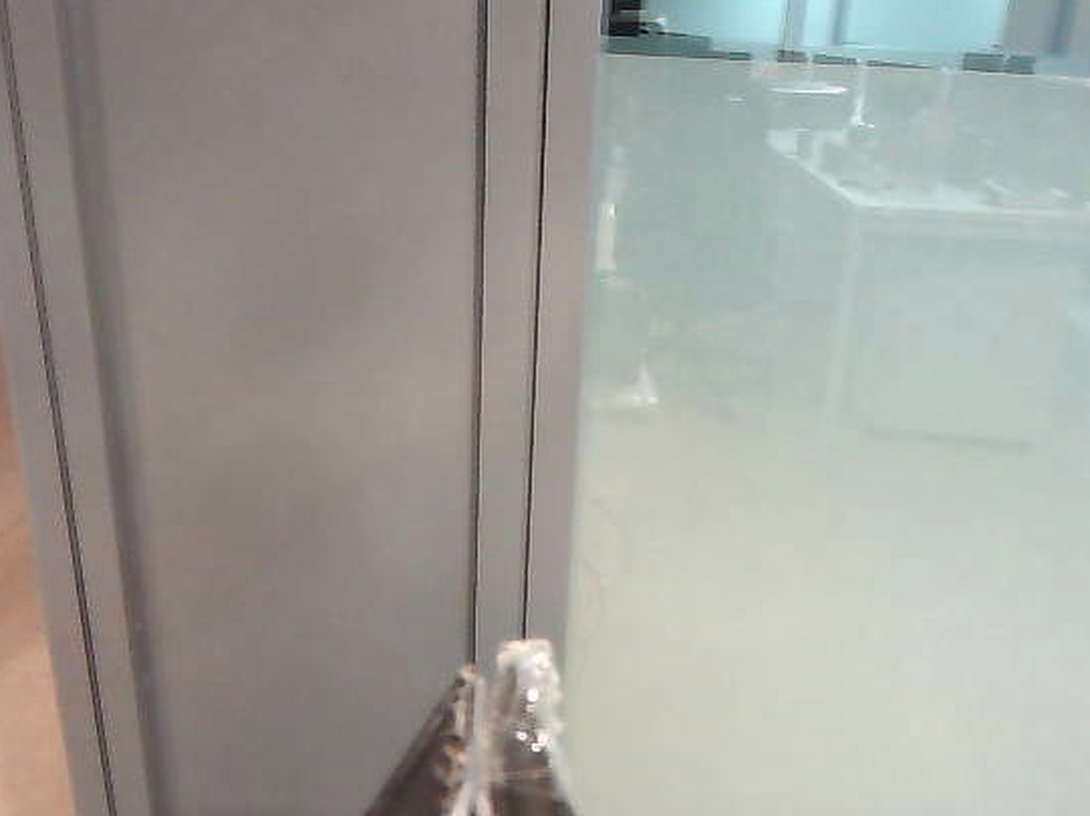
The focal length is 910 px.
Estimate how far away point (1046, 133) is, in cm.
46.6
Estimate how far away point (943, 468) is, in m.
0.51
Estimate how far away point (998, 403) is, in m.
0.50
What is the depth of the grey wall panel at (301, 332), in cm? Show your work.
Real span ≈ 24.4 cm
Opposite edges: (5, 332), (478, 332)
Span in the image = 478 − 5 = 473 px
Depth = focal length × real span / span in the image = 910 × 24.4 / 473 = 46.9 cm
